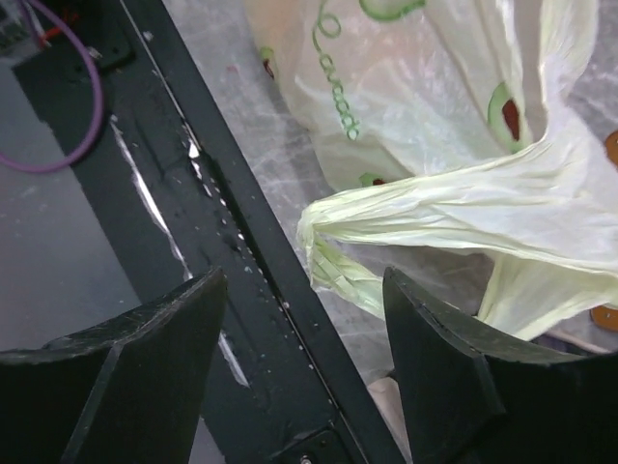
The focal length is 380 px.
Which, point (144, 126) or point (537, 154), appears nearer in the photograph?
point (537, 154)

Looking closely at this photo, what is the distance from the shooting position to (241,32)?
15.33 inches

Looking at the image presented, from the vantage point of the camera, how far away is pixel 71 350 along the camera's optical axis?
0.225 feet

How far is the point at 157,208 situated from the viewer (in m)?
0.37

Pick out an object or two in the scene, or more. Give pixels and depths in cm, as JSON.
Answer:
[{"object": "twisted handle", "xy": [386, 217], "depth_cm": 14.8}, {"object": "black rail", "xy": [261, 261], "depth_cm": 37.2}]

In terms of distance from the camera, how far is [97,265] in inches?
14.40

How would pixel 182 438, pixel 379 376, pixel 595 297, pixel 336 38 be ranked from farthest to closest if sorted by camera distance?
pixel 379 376
pixel 336 38
pixel 595 297
pixel 182 438

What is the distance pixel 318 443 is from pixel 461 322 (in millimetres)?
320

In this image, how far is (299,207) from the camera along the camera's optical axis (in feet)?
1.24

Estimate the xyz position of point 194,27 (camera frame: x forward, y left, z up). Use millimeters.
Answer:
(390, 126, 210)

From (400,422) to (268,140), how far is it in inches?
11.77

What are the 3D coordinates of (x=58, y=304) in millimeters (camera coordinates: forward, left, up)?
(363, 249, -71)

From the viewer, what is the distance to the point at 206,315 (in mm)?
125

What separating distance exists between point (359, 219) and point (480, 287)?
0.897 ft

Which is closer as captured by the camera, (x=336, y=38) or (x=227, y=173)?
(x=336, y=38)

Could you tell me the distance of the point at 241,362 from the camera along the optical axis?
0.36m

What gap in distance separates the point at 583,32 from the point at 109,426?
0.25 meters

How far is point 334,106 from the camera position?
0.24m
